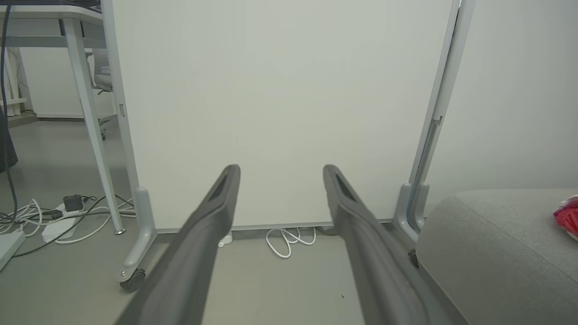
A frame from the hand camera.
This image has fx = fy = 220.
I wonder if the surface at <116, 34> is further away from the camera than the surface at <407, 110>.
Answer:
Nope.
dist the surface at <116, 34> to the surface at <328, 253>?
Answer:
About 37.2 inches.
Which is the closer of the two, the surface at <261, 66> or the surface at <328, 253>?
Answer:
The surface at <261, 66>.
Pick the farther one: the surface at <463, 239> or the surface at <518, 45>.
Answer:
The surface at <518, 45>.
The surface at <284, 88> is how far from the camera?
Answer:
About 26.4 inches.
Compute the norm of the vector from the surface at <261, 66> to the surface at <407, 110>.
Answer:
About 20.1 inches.
